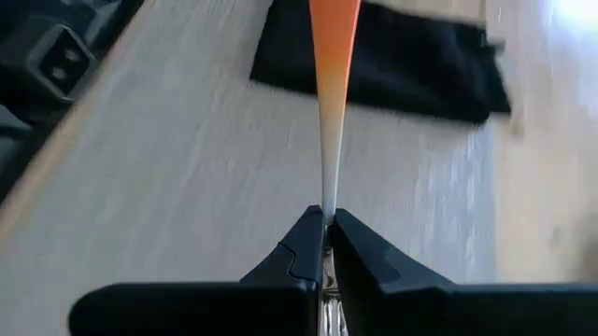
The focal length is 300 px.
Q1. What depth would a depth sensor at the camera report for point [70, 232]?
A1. 0.206 m

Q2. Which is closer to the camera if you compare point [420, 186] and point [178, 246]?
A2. point [178, 246]

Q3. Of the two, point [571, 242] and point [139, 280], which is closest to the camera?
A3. point [139, 280]

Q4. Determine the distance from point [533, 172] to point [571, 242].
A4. 0.074 m

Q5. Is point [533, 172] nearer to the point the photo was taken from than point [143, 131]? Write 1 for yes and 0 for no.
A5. 0

